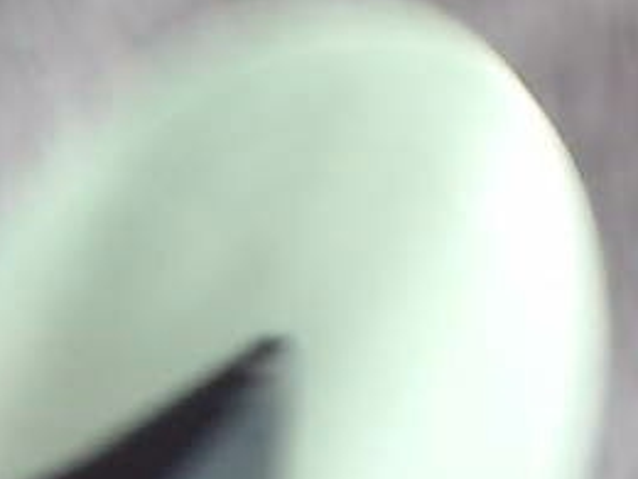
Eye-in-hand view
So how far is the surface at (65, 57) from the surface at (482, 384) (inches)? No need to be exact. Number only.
13
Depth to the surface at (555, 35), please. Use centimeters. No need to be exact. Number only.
40
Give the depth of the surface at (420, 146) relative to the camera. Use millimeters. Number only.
246
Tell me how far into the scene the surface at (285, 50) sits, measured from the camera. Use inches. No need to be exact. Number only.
11
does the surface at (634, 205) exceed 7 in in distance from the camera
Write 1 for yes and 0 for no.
1
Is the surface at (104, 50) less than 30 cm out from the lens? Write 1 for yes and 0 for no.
0
